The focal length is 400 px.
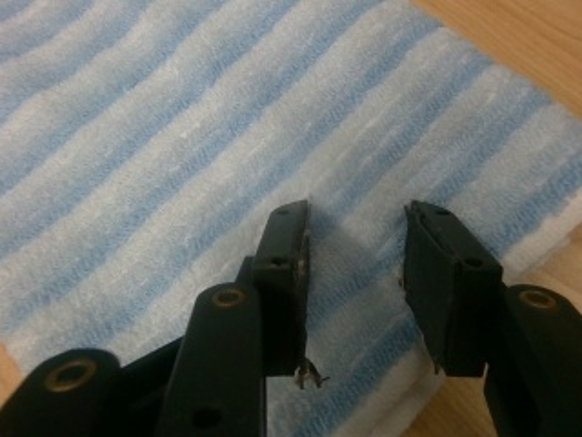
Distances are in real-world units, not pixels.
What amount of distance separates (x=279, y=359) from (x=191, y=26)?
0.397 feet

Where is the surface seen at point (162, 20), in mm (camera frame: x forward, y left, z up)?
(147, 46, 72)

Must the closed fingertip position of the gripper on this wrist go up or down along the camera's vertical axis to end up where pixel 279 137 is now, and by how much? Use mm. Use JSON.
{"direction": "up", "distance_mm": 32}

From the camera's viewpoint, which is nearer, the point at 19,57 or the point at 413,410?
the point at 413,410

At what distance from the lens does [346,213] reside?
0.101 m

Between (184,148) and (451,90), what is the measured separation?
81 millimetres

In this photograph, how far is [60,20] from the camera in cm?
15.9

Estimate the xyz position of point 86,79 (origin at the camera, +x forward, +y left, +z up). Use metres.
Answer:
(0.144, 0.072, 0.049)

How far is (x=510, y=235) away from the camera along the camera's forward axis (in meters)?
0.091

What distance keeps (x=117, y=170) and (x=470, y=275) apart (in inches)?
4.04

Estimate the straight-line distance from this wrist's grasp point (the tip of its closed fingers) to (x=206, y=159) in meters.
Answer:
0.049

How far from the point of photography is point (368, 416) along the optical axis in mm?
85

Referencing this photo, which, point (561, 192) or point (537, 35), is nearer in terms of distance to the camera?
point (561, 192)

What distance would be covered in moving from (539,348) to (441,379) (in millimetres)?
38

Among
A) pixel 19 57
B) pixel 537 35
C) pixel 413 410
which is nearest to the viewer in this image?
pixel 413 410

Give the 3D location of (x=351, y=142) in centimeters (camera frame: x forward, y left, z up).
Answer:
(11.0, -1.7, 2.1)

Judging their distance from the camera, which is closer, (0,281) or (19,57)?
(0,281)

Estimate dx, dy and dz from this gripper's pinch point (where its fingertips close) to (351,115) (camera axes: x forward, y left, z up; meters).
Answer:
(0.003, -0.001, 0.038)

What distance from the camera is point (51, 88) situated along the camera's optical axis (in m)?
0.145

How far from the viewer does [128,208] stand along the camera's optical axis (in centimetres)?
11.5

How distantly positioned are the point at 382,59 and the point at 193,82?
6.2 cm

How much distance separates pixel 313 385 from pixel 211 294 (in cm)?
3.4

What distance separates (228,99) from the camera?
0.413 feet

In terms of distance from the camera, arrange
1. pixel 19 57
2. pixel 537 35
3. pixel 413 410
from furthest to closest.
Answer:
pixel 19 57
pixel 537 35
pixel 413 410

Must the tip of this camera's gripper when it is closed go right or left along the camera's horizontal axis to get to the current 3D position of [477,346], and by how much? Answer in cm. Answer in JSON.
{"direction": "right", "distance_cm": 1.8}

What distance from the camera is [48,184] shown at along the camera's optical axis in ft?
0.410

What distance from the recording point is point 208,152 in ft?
0.388
